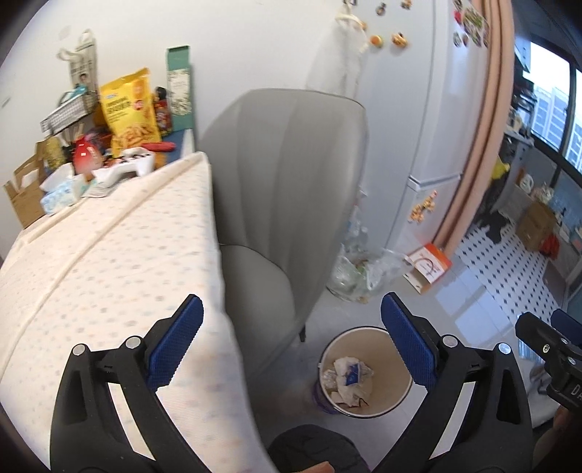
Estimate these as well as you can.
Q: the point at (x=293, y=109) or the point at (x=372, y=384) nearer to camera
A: the point at (x=293, y=109)
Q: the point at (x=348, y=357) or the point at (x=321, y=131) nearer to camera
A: the point at (x=321, y=131)
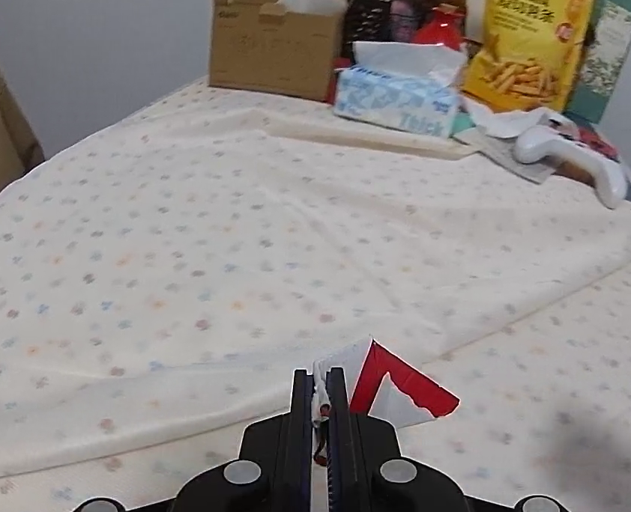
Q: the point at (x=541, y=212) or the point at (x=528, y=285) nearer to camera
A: the point at (x=528, y=285)
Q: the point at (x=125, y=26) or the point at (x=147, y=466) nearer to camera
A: the point at (x=147, y=466)
